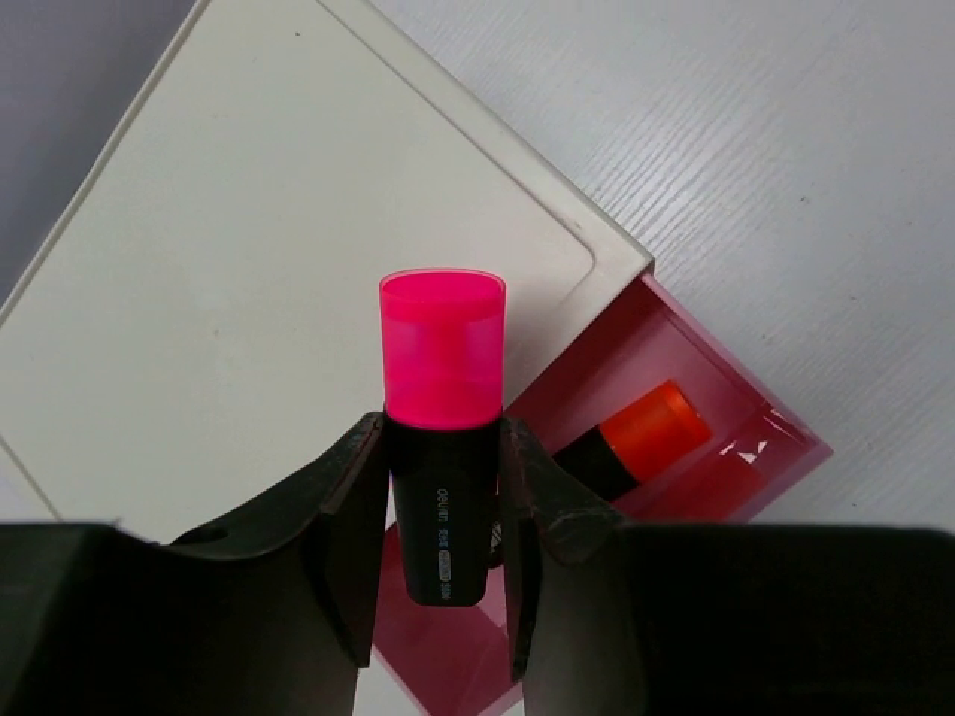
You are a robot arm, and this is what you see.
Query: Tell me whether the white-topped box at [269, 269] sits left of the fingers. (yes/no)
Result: yes
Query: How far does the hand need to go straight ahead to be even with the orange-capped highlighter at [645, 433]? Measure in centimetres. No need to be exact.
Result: about 4 centimetres
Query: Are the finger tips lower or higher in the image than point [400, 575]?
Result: higher
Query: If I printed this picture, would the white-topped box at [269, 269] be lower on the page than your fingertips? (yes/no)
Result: no
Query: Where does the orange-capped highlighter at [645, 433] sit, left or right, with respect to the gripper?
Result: right
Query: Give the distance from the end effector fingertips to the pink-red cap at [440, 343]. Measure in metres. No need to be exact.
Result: about 0.03 metres
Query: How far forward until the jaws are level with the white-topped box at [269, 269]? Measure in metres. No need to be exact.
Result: about 0.06 metres
